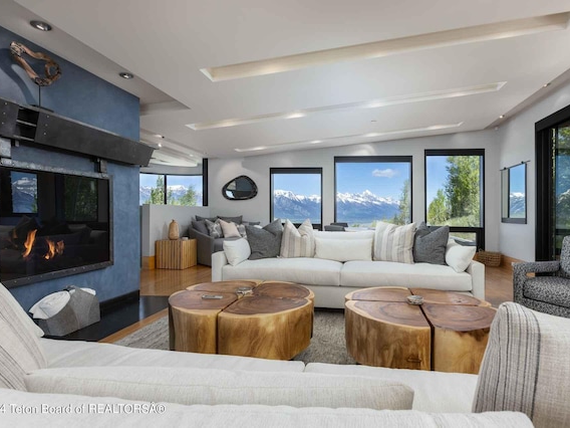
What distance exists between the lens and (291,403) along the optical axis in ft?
2.00

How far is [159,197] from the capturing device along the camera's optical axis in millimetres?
10856

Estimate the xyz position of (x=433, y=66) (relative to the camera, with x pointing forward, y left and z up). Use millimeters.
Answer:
(3313, -1516, 1502)

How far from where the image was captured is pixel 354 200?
25.6 ft

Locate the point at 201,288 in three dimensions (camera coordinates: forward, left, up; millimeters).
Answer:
(2585, 657, -588)

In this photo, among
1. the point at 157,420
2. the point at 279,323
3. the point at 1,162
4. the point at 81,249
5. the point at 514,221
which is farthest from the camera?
the point at 514,221

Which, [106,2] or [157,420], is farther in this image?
[106,2]

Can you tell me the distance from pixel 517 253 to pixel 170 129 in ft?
20.7

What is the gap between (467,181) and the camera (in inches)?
274

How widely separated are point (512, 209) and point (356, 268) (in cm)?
438

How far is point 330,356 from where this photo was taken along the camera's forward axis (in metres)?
2.33

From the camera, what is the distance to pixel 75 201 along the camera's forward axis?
3.29m

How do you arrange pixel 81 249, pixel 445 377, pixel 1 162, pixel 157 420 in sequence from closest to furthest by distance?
pixel 157 420, pixel 445 377, pixel 1 162, pixel 81 249

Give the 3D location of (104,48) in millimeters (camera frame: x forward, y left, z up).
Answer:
(2604, 1417, 1301)

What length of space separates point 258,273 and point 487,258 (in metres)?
5.14

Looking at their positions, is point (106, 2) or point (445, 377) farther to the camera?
point (106, 2)

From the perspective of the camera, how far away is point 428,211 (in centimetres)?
721

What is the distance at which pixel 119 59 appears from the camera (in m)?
2.80

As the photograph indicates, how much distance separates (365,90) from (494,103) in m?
2.31

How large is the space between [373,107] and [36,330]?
454 centimetres

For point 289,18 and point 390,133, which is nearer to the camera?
point 289,18

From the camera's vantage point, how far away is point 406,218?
7439 mm

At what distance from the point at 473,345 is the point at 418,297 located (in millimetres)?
555
